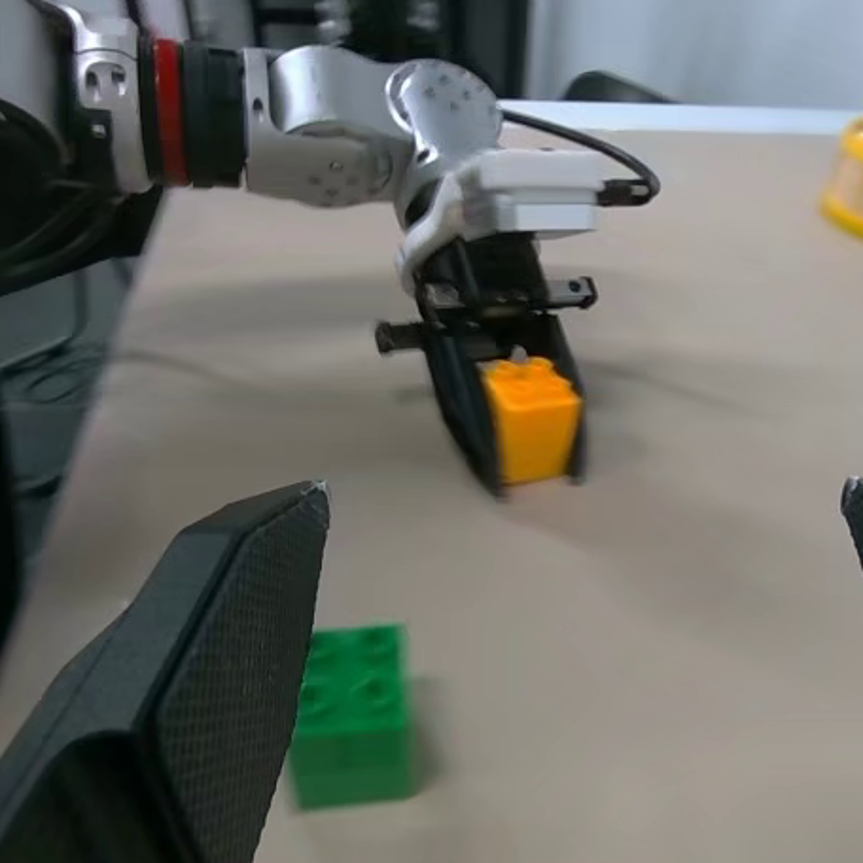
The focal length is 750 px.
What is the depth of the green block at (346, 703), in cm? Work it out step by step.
Physical span ≈ 4.3 cm
Endpoints: (341, 631), (355, 801)
Span in pixels = sqrt((355 - 341)^2 + (801 - 631)^2) = 171 px
Distance = focal length * physical span / span in pixels = 750 * 4.3 / 171 = 18.9 cm
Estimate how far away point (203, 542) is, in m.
0.07
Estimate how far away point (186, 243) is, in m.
0.45
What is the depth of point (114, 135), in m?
0.29
